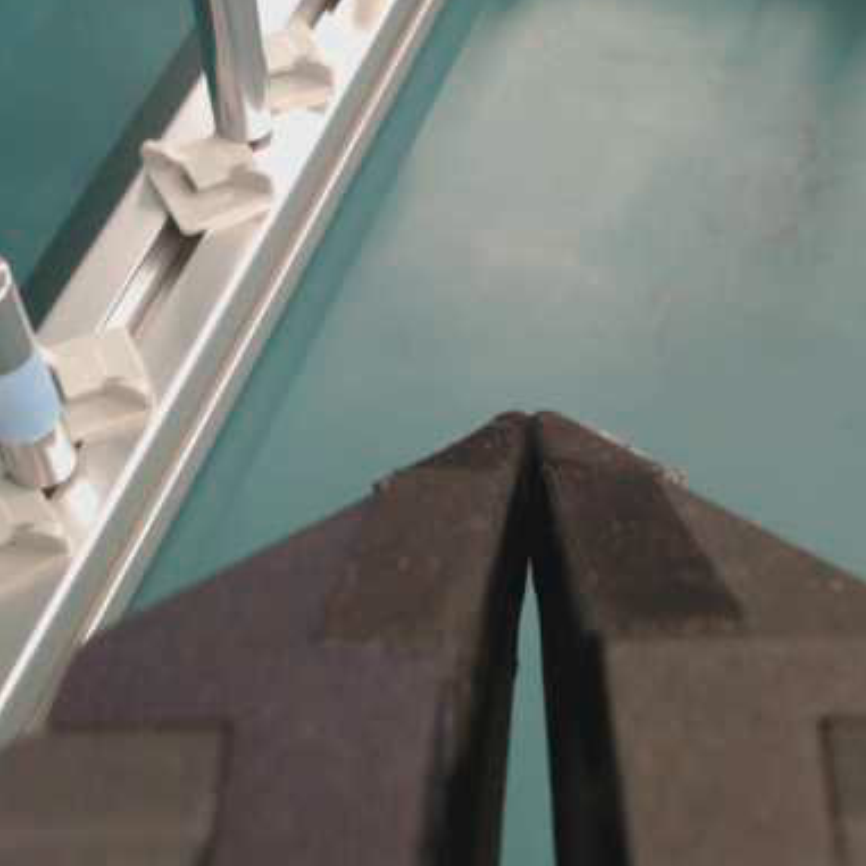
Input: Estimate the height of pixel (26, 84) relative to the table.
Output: Roughly 0.00 metres.
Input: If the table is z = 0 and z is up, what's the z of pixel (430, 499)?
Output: Roughly 0.16 metres.
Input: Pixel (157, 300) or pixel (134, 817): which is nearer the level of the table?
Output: Pixel (157, 300).
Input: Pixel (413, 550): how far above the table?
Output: Roughly 0.17 metres.
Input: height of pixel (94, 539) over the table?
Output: Roughly 0.03 metres.
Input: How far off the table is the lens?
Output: Roughly 0.25 metres.
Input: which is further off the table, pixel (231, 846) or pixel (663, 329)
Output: Pixel (231, 846).
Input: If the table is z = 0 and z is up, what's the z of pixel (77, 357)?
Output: Roughly 0.03 metres.
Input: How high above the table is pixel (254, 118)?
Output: Roughly 0.03 metres.
